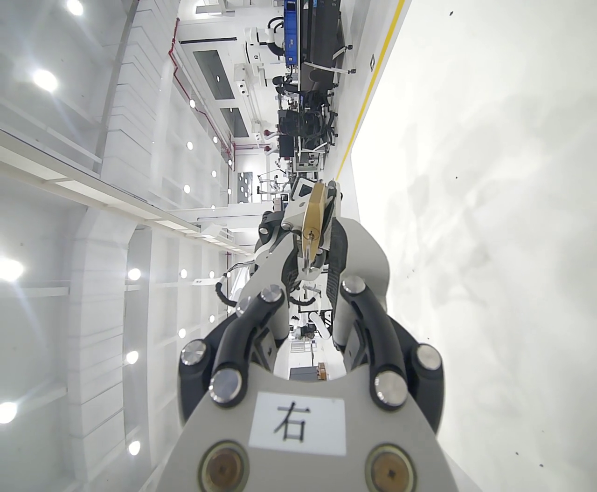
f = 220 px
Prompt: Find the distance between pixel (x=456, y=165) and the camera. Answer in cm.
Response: It's roughly 23 centimeters from the lens.

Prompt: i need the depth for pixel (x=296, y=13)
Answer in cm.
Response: Estimated at 215 centimeters.

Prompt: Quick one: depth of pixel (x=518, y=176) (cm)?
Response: Approximately 16 centimeters.

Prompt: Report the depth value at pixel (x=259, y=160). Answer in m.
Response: About 6.50 meters.

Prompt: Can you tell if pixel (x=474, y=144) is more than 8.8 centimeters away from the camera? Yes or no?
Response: Yes

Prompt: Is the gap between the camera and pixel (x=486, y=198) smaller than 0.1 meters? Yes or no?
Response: No

